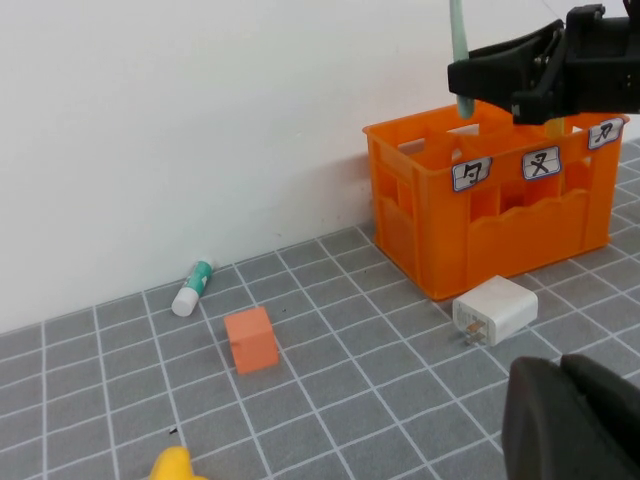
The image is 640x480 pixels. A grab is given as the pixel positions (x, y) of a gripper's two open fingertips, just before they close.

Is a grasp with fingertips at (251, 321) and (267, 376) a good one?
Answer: Yes

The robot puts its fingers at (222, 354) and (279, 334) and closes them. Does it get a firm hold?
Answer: Yes

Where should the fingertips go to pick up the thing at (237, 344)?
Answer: [[220, 358], [285, 339]]

